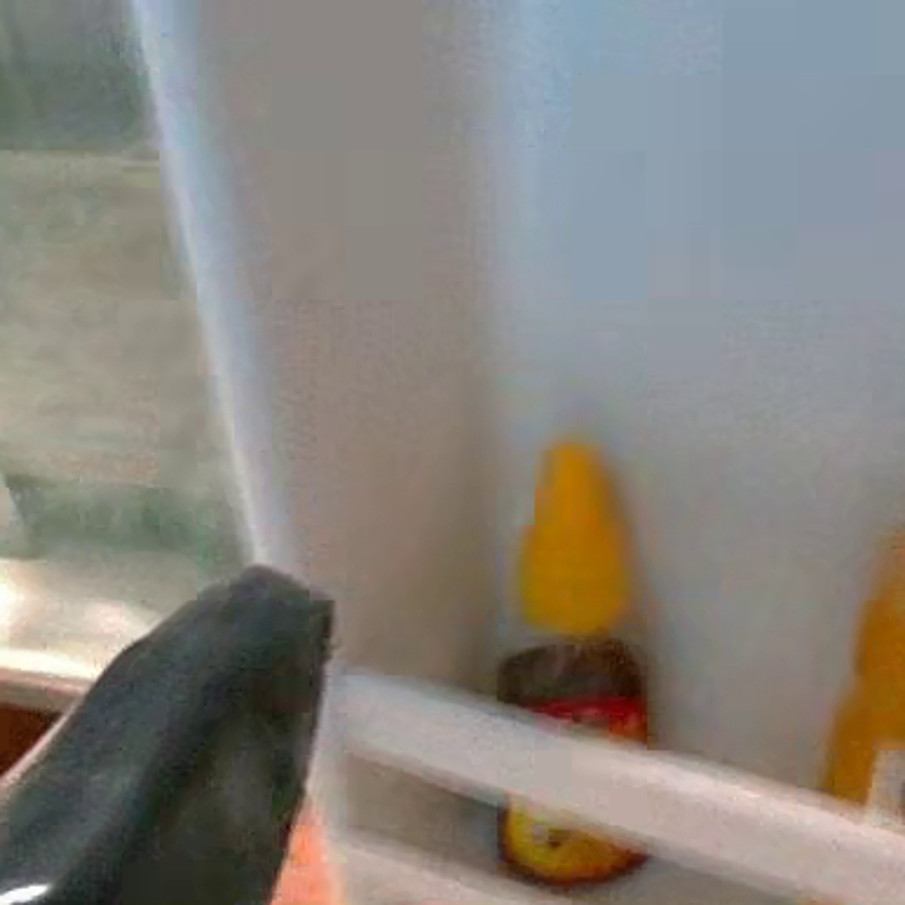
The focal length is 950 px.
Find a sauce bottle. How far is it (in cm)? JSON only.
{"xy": [580, 674], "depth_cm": 27.3}
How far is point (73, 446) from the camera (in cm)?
48.2
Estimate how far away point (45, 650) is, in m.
0.467
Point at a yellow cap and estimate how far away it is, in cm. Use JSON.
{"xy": [575, 556], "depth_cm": 25.9}
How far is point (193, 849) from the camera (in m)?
0.067
